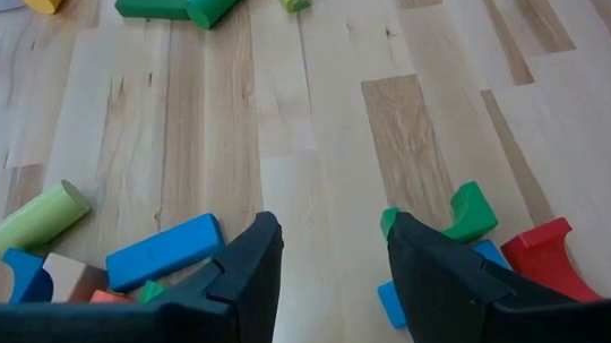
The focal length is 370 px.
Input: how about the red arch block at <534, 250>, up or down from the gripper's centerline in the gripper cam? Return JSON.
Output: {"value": "down"}
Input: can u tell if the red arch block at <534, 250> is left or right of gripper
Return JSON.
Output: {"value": "right"}
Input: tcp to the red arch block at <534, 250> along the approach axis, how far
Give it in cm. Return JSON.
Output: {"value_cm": 8}
